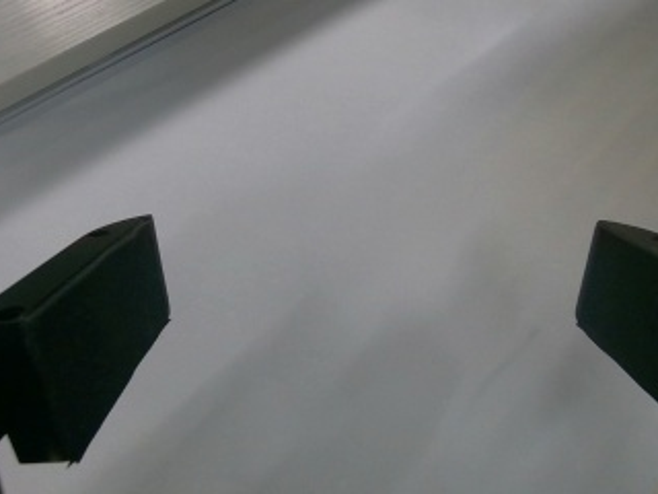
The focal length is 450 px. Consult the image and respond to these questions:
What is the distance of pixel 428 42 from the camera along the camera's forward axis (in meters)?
0.19

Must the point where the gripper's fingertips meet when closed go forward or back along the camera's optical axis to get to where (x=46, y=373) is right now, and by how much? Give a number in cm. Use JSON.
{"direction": "back", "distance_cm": 5.0}

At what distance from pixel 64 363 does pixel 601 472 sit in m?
0.12

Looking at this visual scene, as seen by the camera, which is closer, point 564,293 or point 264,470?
point 264,470

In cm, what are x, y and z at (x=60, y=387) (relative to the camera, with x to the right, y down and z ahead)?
(-3.9, 2.0, 6.5)

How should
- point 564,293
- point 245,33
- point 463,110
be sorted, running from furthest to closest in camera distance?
point 245,33 → point 463,110 → point 564,293

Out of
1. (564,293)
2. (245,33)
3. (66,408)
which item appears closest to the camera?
(66,408)

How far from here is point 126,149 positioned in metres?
0.17

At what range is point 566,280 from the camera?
13.4 cm

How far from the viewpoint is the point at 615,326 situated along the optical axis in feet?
0.27

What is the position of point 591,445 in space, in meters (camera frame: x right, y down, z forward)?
(0.067, 0.050, 0.111)

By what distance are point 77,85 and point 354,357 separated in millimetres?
163

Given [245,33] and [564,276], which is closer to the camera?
[564,276]

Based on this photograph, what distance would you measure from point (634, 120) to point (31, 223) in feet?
0.73

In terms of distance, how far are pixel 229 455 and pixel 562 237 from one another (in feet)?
0.39

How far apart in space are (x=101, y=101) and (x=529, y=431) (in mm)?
193

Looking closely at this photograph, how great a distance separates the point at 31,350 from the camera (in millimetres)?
61

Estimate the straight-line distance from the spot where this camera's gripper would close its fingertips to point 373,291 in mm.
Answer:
24

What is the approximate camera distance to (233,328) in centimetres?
13.1

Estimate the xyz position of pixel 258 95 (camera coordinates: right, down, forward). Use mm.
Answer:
(-29, -61, 180)

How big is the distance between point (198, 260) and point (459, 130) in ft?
0.34

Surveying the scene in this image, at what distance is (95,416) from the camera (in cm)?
7.2

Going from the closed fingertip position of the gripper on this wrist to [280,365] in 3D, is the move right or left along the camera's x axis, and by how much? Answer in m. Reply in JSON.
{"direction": "left", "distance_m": 0.027}

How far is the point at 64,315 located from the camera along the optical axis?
66 mm

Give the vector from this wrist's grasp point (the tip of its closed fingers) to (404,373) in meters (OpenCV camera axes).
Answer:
(0.007, 0.028, 0.010)

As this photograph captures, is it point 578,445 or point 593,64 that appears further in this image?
point 593,64

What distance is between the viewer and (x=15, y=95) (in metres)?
0.17
